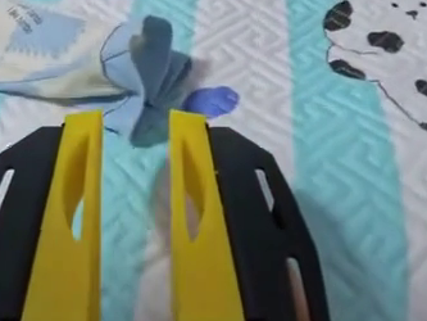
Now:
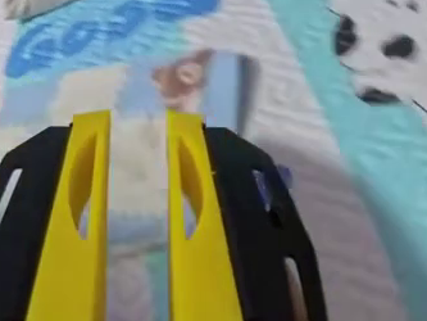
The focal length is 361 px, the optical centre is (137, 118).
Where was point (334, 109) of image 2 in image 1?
[301, 65]
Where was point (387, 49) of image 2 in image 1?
[373, 38]
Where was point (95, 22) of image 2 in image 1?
out of view
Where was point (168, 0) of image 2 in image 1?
out of view
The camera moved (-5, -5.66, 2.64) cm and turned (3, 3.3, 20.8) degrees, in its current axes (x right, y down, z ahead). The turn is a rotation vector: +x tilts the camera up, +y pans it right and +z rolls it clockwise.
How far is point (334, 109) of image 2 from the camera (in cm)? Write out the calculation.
In image 1: (301, 65)
Lens distortion: too large to triangulate
Depth by eye ≈ 22.4 cm
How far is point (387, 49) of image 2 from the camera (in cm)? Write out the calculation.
In image 1: (373, 38)
Lens distortion: too large to triangulate
Depth by eye ≈ 22.8 cm
